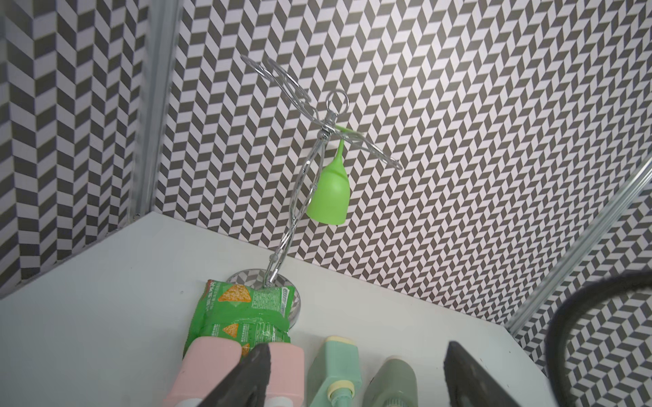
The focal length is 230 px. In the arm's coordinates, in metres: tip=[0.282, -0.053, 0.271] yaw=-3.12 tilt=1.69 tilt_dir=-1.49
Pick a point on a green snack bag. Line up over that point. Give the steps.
Green snack bag: pixel (243, 317)
Going straight down, the gripper lands: below the image
Offset right in the image ≈ -0.072 m
Offset up in the image ≈ 0.189 m
Image right, in the arm's axes = (cos(yaw), sin(yaw)) = (cos(-3.12), sin(-3.12)) = (-1.000, -0.022)
Image up, in the arm's axes = (-sin(yaw), cos(yaw)) = (0.022, -1.000)
Move = offset right · image right + offset up · image up = -0.072 · (-1.000, -0.022) + 0.189 · (0.022, -1.000) = (0.076, -0.187) m
New position = tip + move = (0.282, -0.053) + (0.076, -0.187) = (0.358, -0.240) m
Length of the move = √(0.076² + (-0.187)²) = 0.202 m
Lined up already (within 0.02 m)? 0.202 ≥ 0.02, so no
